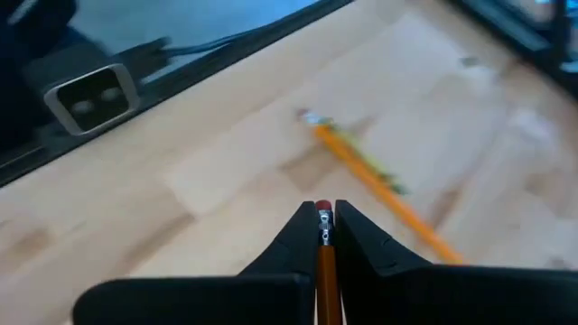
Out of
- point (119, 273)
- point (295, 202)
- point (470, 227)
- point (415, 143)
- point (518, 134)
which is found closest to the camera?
point (119, 273)

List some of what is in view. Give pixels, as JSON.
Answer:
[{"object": "orange pencil", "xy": [324, 263]}]

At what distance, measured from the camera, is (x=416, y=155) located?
0.255 m

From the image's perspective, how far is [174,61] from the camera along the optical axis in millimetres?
237

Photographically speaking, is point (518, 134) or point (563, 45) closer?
point (518, 134)

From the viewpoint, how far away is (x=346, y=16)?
316 millimetres

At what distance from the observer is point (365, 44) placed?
0.993ft

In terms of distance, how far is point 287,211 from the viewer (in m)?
0.208

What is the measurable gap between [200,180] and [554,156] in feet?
1.113

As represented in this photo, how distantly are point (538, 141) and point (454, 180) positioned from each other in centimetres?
12.6

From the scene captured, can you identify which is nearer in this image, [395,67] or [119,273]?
[119,273]

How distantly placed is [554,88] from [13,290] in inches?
20.32

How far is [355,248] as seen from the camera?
69 millimetres

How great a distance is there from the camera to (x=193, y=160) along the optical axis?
0.209 m

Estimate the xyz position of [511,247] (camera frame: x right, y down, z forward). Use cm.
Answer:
(17.5, 6.8, 23.5)

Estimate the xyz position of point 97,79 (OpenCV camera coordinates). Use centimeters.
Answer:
(-11.9, -5.1, 17.6)

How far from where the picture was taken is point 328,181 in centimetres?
22.5

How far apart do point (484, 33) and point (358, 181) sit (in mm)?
286
